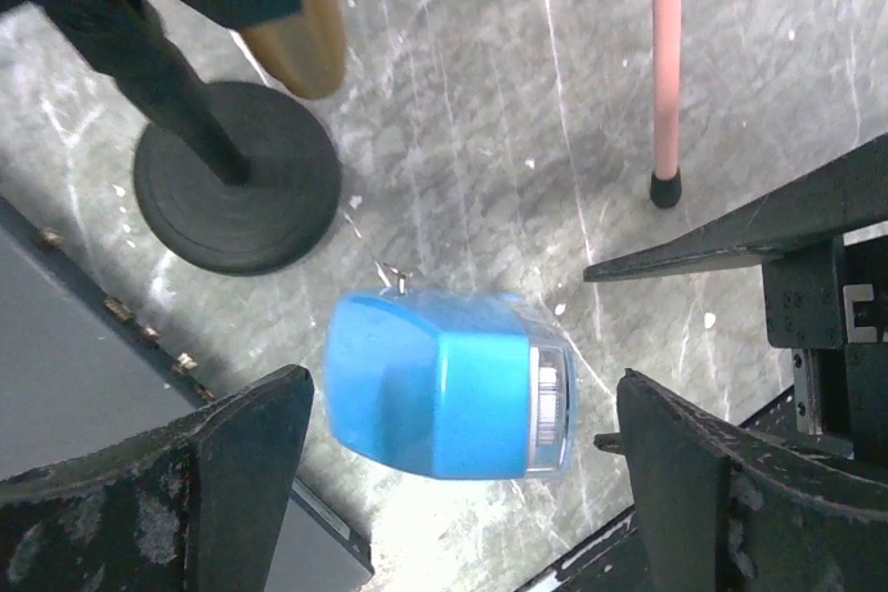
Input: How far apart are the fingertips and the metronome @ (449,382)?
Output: 1.1 cm
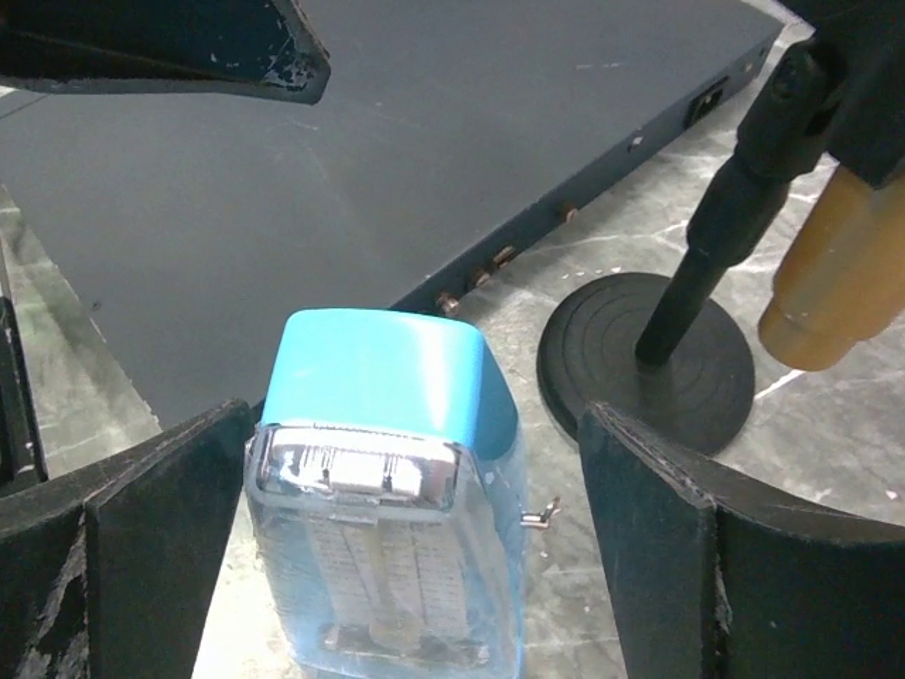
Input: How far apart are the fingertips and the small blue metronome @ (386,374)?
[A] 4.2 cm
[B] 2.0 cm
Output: A
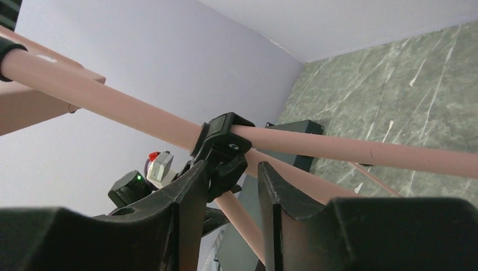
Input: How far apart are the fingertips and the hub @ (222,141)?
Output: 1.6 cm
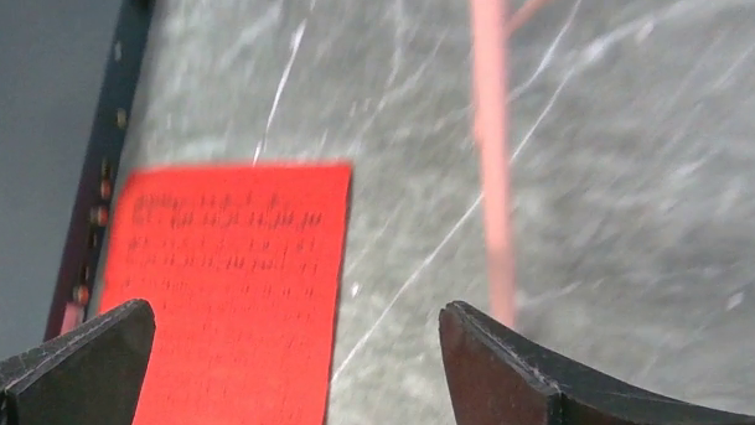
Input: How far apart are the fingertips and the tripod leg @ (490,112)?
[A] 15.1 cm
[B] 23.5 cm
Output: A
